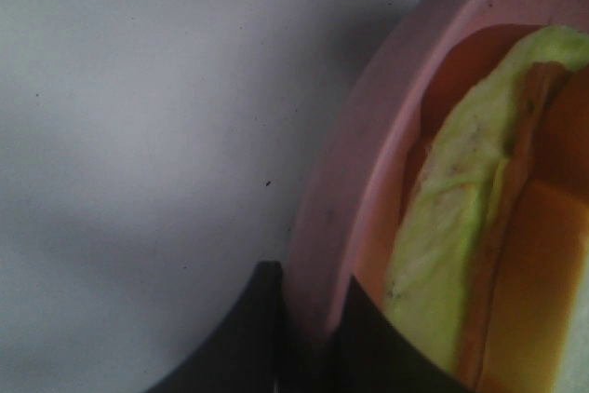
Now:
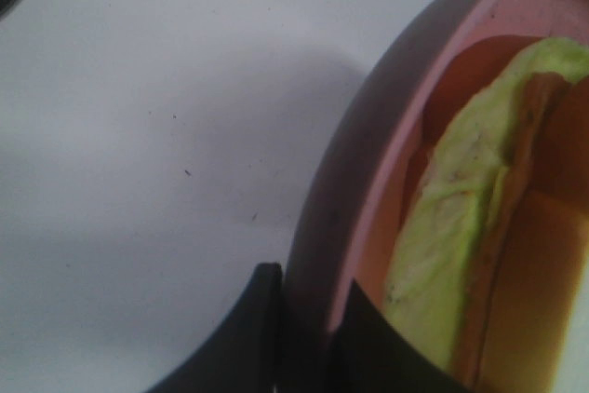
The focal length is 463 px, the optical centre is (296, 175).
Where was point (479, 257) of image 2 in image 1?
moved
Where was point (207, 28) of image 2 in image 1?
out of view
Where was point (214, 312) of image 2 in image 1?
out of view
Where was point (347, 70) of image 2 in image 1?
out of view
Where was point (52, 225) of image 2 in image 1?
out of view
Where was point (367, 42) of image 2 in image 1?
out of view
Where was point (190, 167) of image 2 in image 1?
out of view
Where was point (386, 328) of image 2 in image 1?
on the gripper
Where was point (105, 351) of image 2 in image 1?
out of view
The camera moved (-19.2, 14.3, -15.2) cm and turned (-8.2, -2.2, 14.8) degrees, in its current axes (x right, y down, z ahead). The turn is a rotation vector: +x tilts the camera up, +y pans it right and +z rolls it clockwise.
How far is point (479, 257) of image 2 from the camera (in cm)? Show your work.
Match in image 1: it moved, so can't triangulate
Depth by eye ≈ 12.5 cm
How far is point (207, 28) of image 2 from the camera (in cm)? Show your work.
Match in image 1: out of view, so can't triangulate
Depth by eye ≈ 22.4 cm
